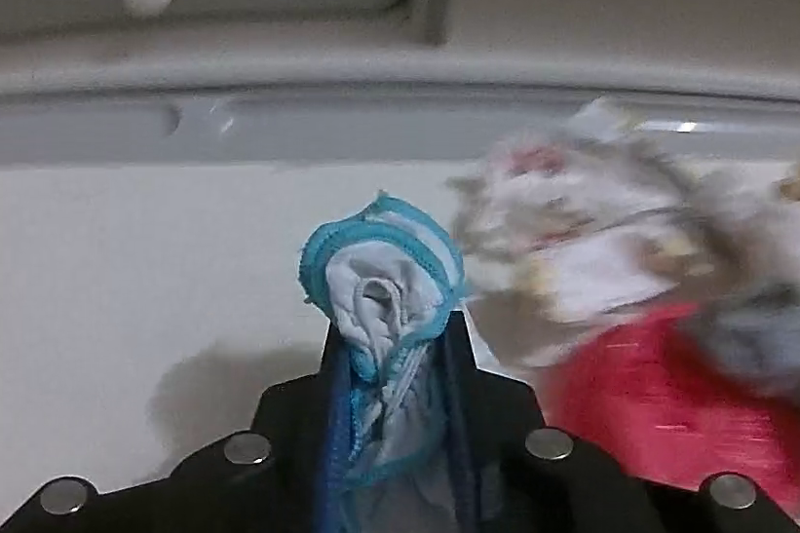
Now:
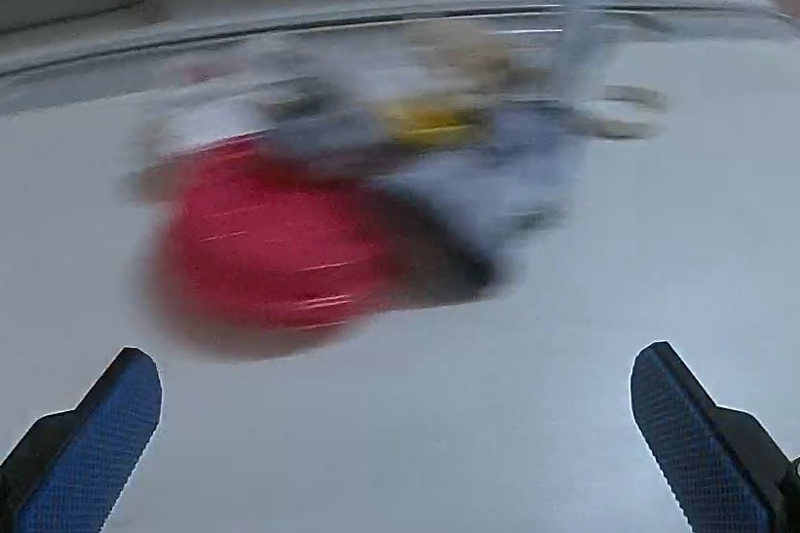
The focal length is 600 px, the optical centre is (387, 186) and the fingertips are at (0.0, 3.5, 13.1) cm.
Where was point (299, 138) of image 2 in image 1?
[763, 349]
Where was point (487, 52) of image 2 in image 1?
out of view
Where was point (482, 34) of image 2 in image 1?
out of view
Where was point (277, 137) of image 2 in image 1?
[727, 336]
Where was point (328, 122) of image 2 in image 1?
[792, 330]
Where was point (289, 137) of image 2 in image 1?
[749, 344]
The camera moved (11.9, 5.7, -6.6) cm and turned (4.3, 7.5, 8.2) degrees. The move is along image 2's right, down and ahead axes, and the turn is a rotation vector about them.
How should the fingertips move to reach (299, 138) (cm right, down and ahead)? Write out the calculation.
In image 1: (763, 349)
Lens distortion: too large to triangulate
Depth ≈ 20.2 cm
Right of the camera = (x - centre x) * depth / focal length = (299 - 387) * 20.2 / 600 = -3.0 cm
Down from the camera = (y - centre y) * depth / focal length = (138 - 186) * 20.2 / 600 = -1.6 cm
Offset = (right, down, depth) - fingertips = (-3.0, -1.6, 20.2) - (0.0, 3.5, 13.1) = (-3.0, -5.1, 7.1) cm
Is that point where the fingertips would close? no
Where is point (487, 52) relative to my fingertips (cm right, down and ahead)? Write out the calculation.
In image 1: out of view, so can't triangulate
Depth ≈ 26.8 cm
Right of the camera ≈ 4.6 cm
Down from the camera ≈ -6.2 cm
Offset = (right, down, depth) - fingertips = (4.6, -6.2, 26.8) - (0.0, 3.5, 13.1) = (4.6, -9.7, 13.7) cm
Is that point where the fingertips would close? no
